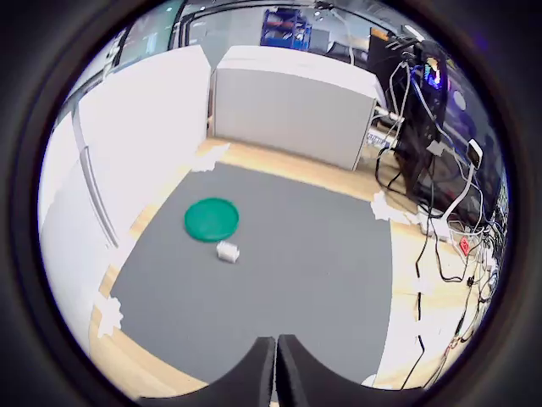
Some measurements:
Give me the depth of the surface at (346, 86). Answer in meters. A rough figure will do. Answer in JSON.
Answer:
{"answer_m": 0.37}
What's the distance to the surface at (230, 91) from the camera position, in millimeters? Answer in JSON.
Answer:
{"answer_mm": 445}
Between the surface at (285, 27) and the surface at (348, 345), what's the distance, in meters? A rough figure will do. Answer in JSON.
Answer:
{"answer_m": 4.66}
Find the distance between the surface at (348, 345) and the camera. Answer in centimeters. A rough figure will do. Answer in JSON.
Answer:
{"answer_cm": 24}
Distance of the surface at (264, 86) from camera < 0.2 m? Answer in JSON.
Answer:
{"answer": false}
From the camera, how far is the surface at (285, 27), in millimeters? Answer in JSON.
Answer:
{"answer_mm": 3047}
